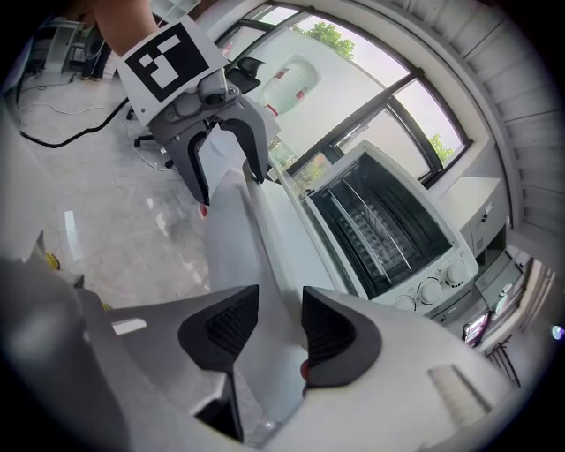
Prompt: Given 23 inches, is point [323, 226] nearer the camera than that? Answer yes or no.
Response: Yes.

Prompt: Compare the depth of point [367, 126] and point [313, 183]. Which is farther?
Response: Point [367, 126].

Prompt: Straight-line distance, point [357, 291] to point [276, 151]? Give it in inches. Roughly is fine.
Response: 56 inches.

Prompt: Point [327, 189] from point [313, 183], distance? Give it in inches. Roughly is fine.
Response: 2 inches.

